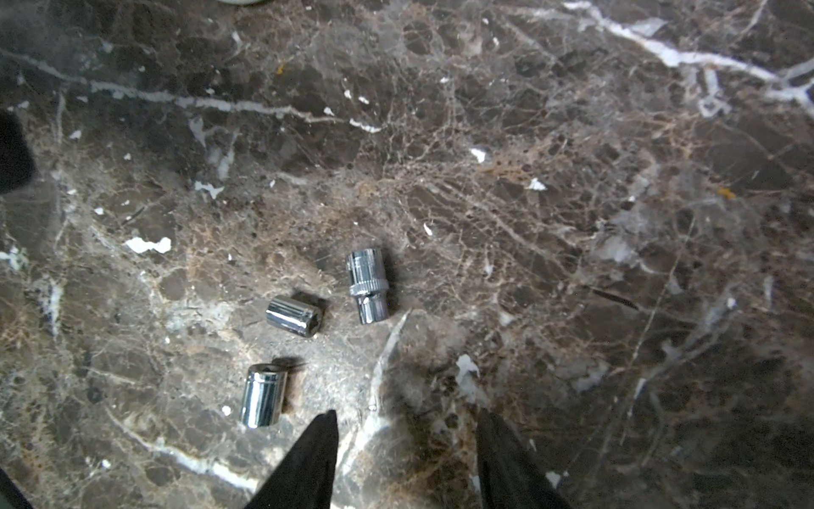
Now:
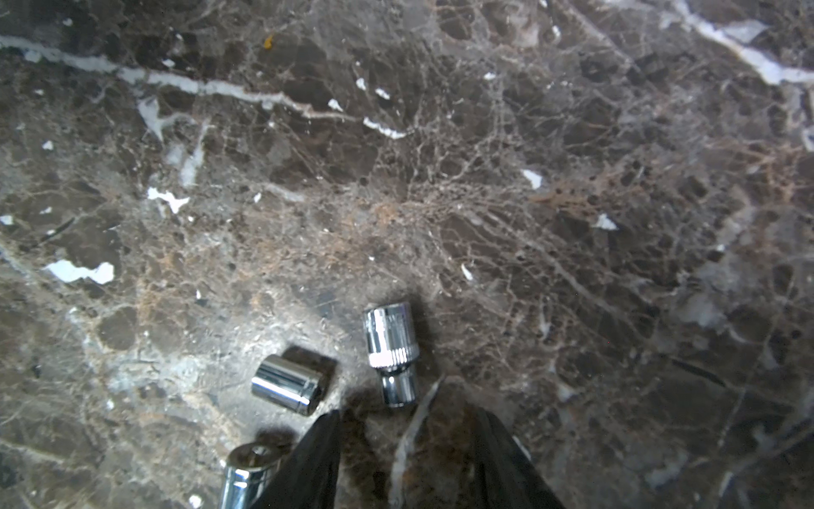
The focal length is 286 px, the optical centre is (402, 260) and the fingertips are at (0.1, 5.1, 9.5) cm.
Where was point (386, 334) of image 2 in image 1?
[362, 269]
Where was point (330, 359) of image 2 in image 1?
[325, 300]
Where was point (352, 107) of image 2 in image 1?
[341, 112]
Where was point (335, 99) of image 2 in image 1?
[329, 106]
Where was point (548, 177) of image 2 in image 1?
[491, 153]
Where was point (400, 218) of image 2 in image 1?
[377, 192]
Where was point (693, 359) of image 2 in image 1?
[610, 288]
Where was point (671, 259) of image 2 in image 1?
[591, 210]
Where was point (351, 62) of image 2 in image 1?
[340, 79]
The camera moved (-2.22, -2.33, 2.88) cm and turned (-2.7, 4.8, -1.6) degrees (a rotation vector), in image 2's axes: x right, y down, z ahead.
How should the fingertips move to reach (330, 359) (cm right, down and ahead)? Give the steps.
In image 1: (325, 300)
Lens distortion: small
Corrected for the turn = (325, 300) rotated by (2.7, -4.8, 1.6) degrees = (298, 285)
Disparity in y = 285 - 359 = -74 px
Pixels from centre = 285 - 260 = 25 px
Depth = (focal length · move down - pixels from centre · move ahead) / disparity = (286 · (-2.33) - 25 · 2.88) / (-74) = (-666.38 - 72) / (-74) = -738.38 / (-74) = 10.0 cm
Right of the camera ≈ -2.5 cm
Down from the camera ≈ 3.2 cm
Offset = (right, down, depth) - fingertips = (-2.5, 3.2, 10.0) - (0.1, 5.1, 9.5) = (-2.6, -1.9, 0.5) cm
Would closing now pinch that exact spot? maybe
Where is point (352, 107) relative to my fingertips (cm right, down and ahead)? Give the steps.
In image 1: (341, 112)
Lens distortion: small
Corrected for the turn = (341, 112) rotated by (2.7, -4.8, 1.6) degrees = (318, 89)
Disparity in x = 318 - 352 = -34 px
Pixels from centre = 318 - 402 = -84 px
Depth = (focal length · move right - pixels from centre · move ahead) / disparity = (286 · (-2.22) - (-84) · 2.88) / (-34) = (-634.92 - (-241.92)) / (-34) = -393 / (-34) = 11.6 cm
Right of the camera ≈ -2.1 cm
Down from the camera ≈ -5.8 cm
Offset = (right, down, depth) - fingertips = (-2.1, -5.8, 11.6) - (0.1, 5.1, 9.5) = (-2.2, -10.9, 2.1) cm
Would closing now pinch that exact spot? no
